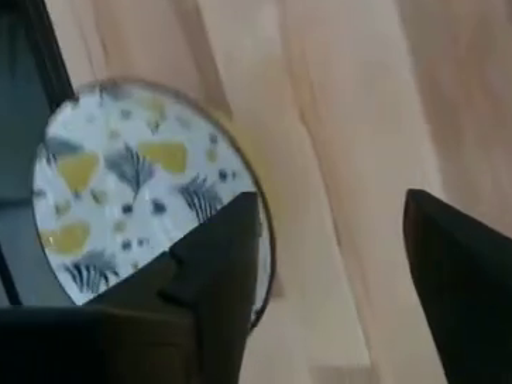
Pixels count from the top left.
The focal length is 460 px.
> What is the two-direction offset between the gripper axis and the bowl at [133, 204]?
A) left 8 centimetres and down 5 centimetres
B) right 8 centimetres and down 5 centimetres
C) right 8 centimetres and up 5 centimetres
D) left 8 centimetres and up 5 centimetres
A
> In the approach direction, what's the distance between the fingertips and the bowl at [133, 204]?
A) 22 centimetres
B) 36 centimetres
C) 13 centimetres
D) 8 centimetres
D
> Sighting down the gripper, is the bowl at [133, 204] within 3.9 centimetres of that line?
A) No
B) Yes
A
